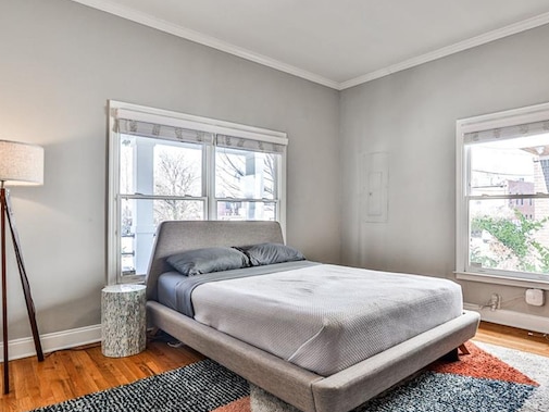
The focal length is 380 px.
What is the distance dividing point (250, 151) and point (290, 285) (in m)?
2.06

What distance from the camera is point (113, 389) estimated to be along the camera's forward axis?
7.69 ft

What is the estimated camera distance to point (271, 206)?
450 centimetres

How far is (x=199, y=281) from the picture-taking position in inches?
115

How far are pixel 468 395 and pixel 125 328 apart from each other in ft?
7.80

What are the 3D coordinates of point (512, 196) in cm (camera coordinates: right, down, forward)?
(232, -10, 353)

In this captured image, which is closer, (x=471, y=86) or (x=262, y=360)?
(x=262, y=360)

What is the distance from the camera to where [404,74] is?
4405 mm

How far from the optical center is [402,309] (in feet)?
7.21

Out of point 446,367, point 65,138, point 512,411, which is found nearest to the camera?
point 512,411

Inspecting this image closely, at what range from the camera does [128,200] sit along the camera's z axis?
11.4 ft

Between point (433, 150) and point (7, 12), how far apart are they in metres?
4.04

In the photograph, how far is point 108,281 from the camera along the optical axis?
3329 mm

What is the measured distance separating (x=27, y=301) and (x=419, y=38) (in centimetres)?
415

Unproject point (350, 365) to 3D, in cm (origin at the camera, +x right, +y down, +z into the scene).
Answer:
(38, 79, 184)

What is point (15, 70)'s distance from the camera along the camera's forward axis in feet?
9.66

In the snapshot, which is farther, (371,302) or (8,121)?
(8,121)

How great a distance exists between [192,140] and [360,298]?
2379mm

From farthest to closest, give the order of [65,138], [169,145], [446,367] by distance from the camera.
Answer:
[169,145] → [65,138] → [446,367]

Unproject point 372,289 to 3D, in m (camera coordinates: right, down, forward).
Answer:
(0.65, 0.55, 2.45)

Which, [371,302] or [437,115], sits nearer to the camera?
[371,302]

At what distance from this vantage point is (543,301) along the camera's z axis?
3.28 meters

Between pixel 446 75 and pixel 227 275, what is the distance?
3163 mm
